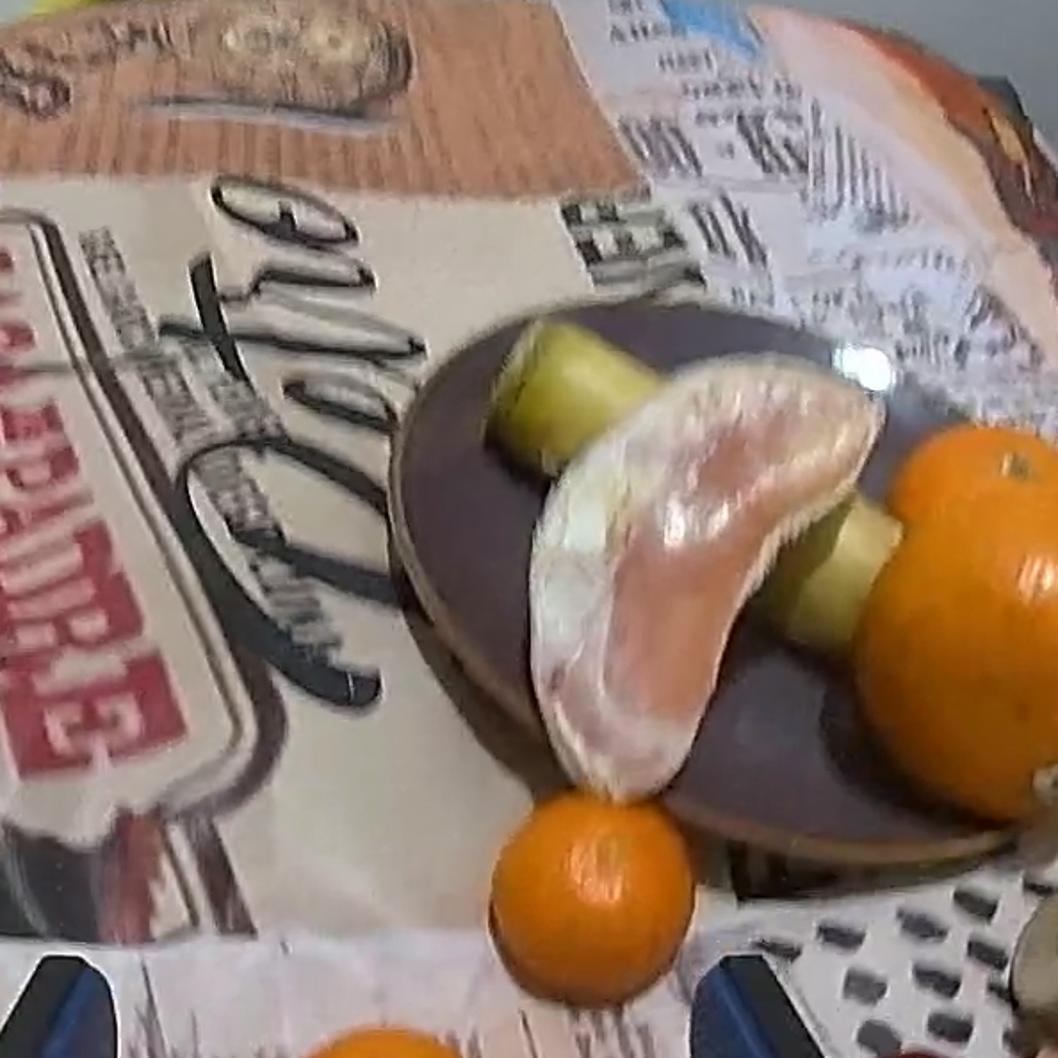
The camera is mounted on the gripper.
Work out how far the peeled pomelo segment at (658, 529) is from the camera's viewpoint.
205 mm.
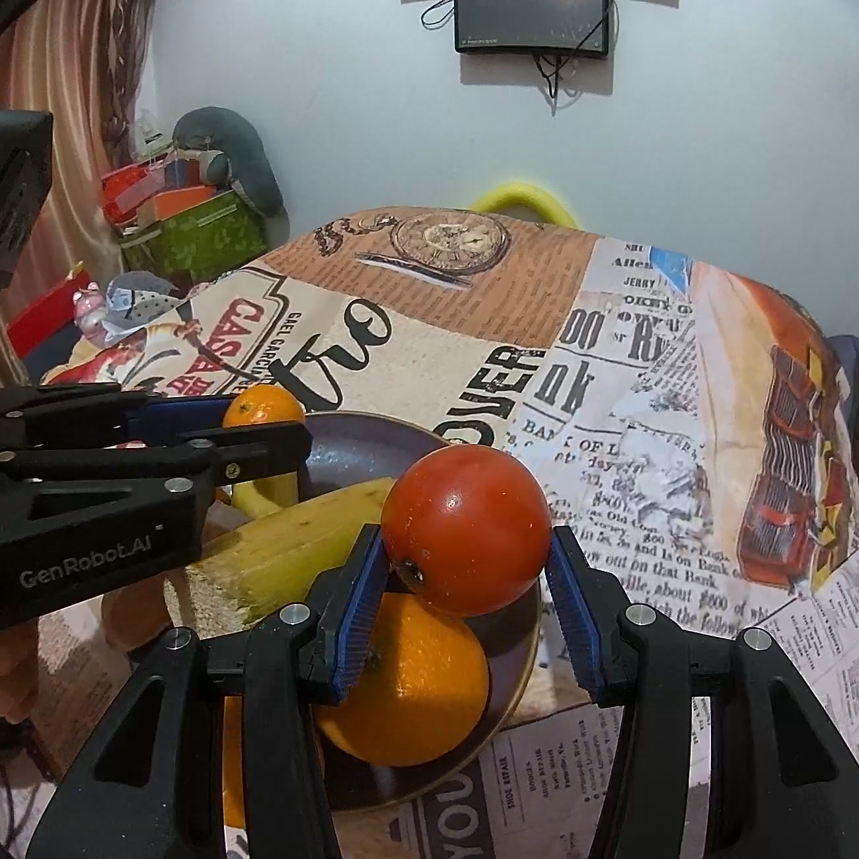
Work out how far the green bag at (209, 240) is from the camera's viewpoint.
1092 mm.
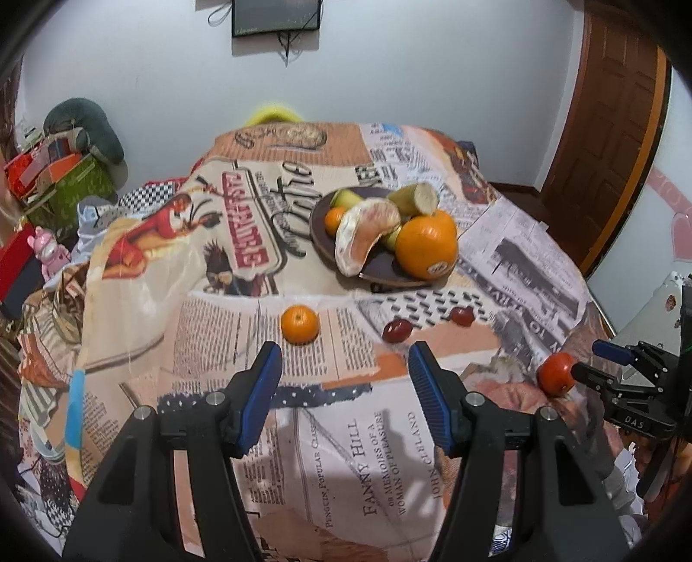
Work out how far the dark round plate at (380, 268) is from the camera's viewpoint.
298 mm.
